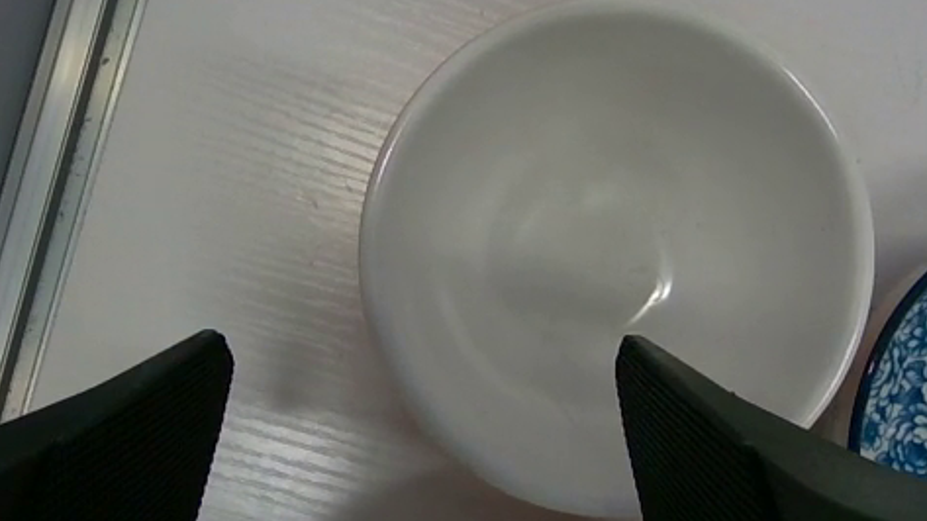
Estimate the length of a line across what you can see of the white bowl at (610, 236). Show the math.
Real size ≈ 11.7 cm
Edge pixels: (393, 366), (832, 127)
Size in pixels = √((832 − 393)² + (366 − 127)²) = 500 px
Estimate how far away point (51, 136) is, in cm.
23.8
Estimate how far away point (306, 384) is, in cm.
22.4
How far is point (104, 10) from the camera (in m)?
0.24
